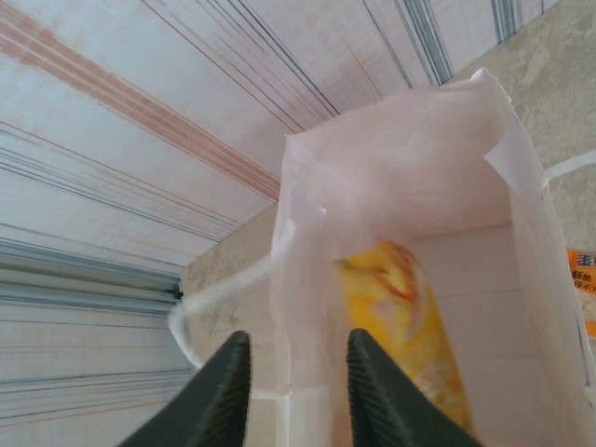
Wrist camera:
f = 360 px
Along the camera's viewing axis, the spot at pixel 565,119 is 14.7 inches out.
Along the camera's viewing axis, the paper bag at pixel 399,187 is 11.1 inches out.
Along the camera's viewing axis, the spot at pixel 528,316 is 13.6 inches out.
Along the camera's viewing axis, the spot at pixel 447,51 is 16.6 inches out.
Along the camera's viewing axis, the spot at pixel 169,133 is 15.6 inches out.
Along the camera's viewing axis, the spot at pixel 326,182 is 9.8 inches out.
